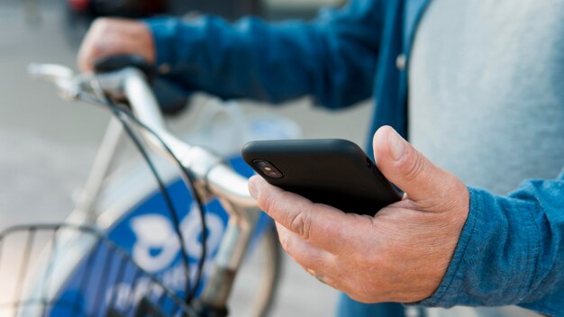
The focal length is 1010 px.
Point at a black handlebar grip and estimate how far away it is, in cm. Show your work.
Position in the image: (158, 84)
Edge pixels: (105, 57), (186, 105)
Size in pixels = √((186 - 105)² + (105 - 57)²) = 94 px
Real size ≈ 11.7 cm
Distance from the camera = focal length · real size / size in pixels = 1010 · 11.7 / 94 = 125.7 cm
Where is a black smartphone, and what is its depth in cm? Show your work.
Position in the image: (322, 173)
Edge pixels: (241, 149), (400, 196)
Size in pixels = √((400 - 241)² + (196 - 149)²) = 166 px
Real size ≈ 12.2 cm
Distance from the camera = focal length · real size / size in pixels = 1010 · 12.2 / 166 = 74.2 cm
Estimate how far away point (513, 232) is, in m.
0.778
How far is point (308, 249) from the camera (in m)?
0.782
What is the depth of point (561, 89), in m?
0.906
